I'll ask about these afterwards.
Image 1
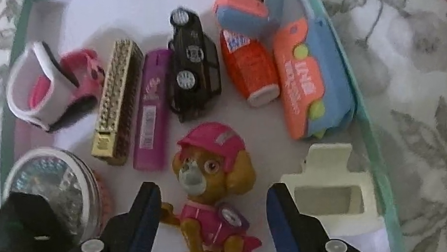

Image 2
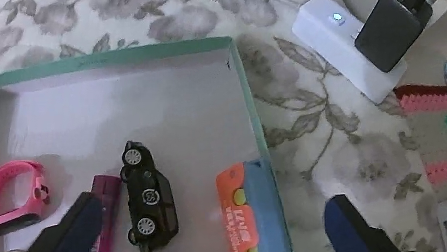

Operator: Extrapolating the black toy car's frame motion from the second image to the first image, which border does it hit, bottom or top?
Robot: top
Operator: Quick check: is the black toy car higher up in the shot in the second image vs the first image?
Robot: no
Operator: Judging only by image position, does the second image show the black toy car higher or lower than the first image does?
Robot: lower
